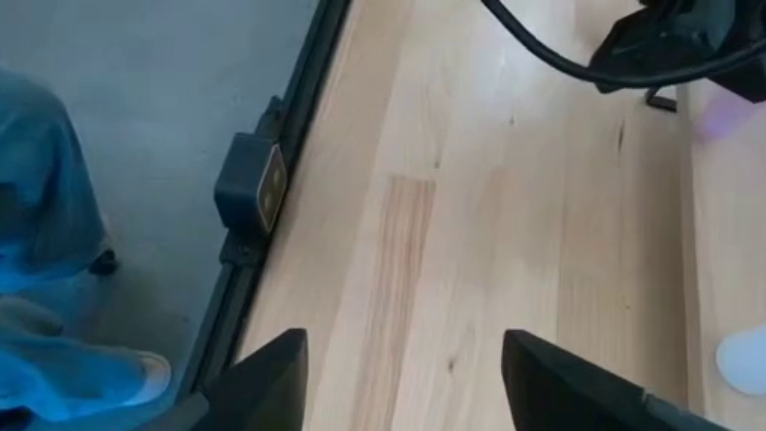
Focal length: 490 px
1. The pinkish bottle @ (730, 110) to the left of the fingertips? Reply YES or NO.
NO.
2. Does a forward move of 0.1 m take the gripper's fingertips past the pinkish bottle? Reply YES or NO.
NO.
